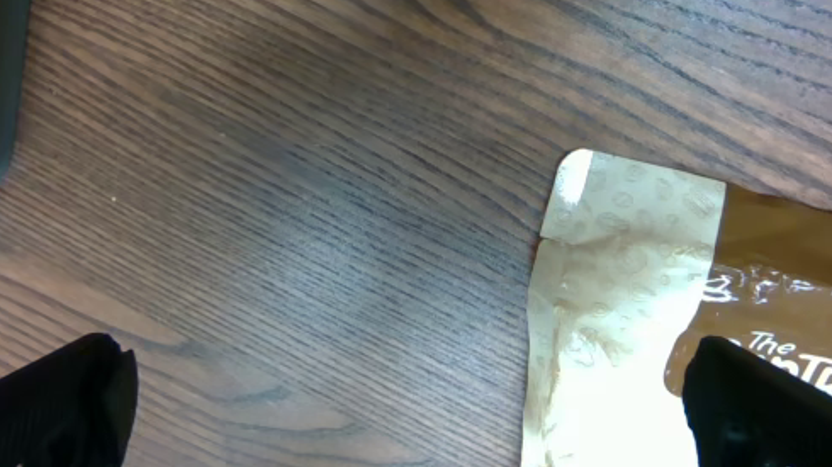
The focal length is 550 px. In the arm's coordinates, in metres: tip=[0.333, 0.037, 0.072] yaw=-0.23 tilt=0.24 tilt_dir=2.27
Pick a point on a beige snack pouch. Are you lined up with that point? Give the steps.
Beige snack pouch: at (681, 258)
Spot straight below the gripper: (439, 201)
Gap right in the image ≈ 0.071 m
Gap up in the image ≈ -0.010 m
Image right, in the arm's axes = (cos(yaw), sin(yaw)) = (cos(-0.23), sin(-0.23)) = (0.974, -0.228)
Image up, in the arm's axes = (-sin(yaw), cos(yaw)) = (0.228, 0.974)
Move = gap right * image right + gap up * image up = 0.071 * (0.974, -0.228) + (-0.010) * (0.228, 0.974) = (0.067, -0.026) m
New position = tip + move = (0.333, 0.037) + (0.067, -0.026) = (0.400, 0.011) m
Length of the move = sqrt(0.067^2 + (-0.026)^2) = 0.072 m
Lined up (within 0.02 m)? 0.072 >= 0.02, so no
